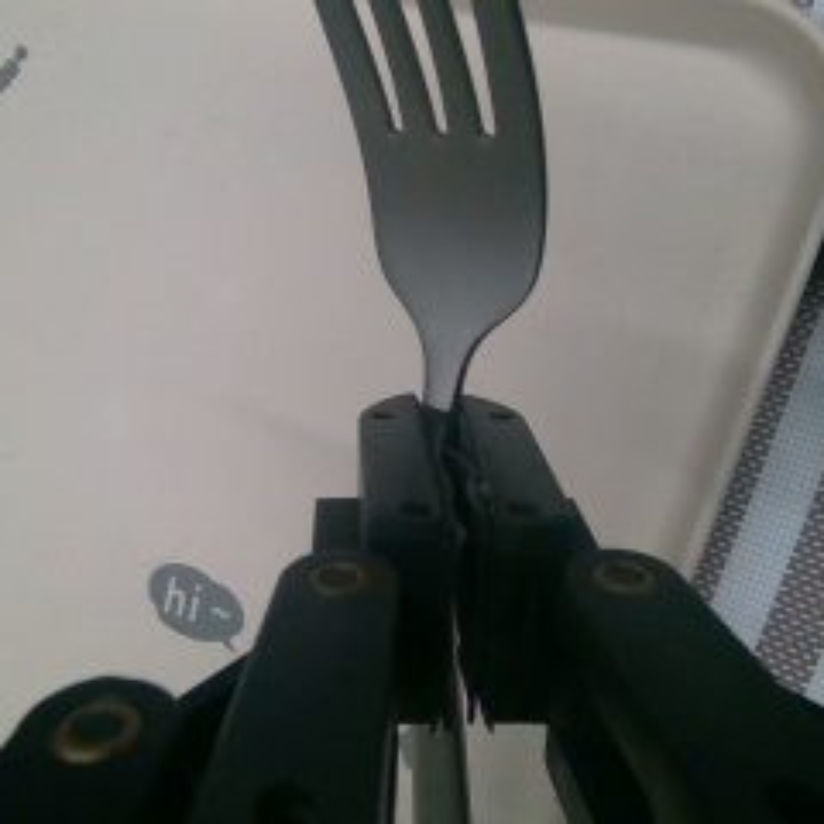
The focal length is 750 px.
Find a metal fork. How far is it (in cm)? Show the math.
Pixel: (454, 169)
Endpoints: (371, 209), (544, 166)
Apparent span = √((544 − 371)² + (209 − 166)²) = 178 px
Real span ≈ 2.2 cm
Depth = focal length × real span ÷ apparent span = 750 × 2.2 ÷ 178 = 9.3 cm
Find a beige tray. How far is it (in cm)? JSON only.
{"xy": [39, 334], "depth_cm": 23.7}
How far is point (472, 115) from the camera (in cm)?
8.7
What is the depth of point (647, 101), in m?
0.176
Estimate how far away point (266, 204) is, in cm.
21.2
